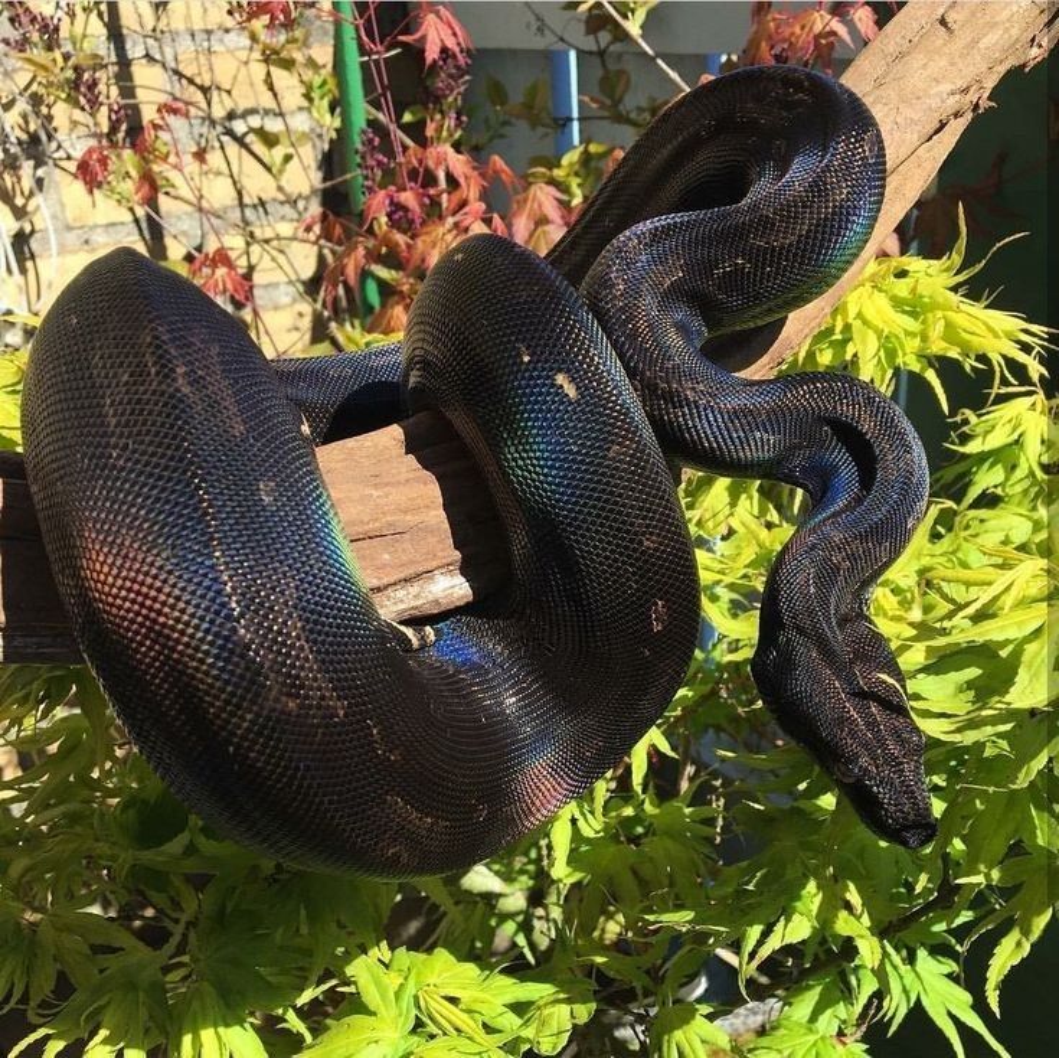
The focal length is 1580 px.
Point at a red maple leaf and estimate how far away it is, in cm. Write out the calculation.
Pixel: (536, 212)
Edges: (512, 231), (562, 193)
Span in pixels = √((562 - 512)² + (231 - 193)²) = 63 px
Actual span ≈ 3.2 cm
Depth = focal length × actual span / span in pixels = 1580 × 3.2 / 63 = 80.3 cm
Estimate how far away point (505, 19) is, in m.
0.971
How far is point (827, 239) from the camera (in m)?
0.587
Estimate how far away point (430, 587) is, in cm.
54.1
